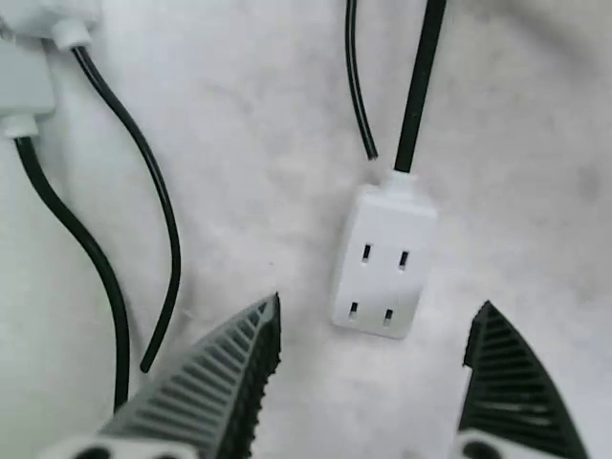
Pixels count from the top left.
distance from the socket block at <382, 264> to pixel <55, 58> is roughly 13.9 cm
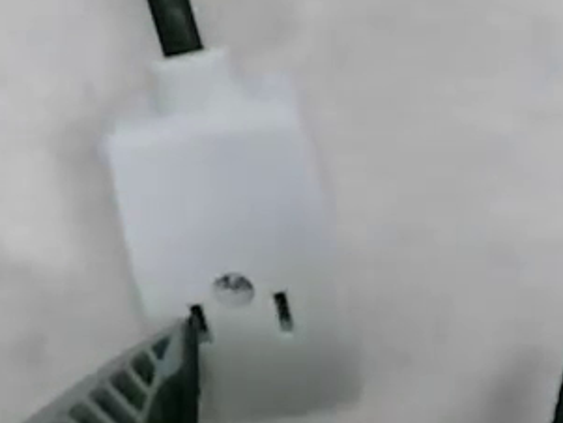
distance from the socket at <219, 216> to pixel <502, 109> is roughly 4.5 cm
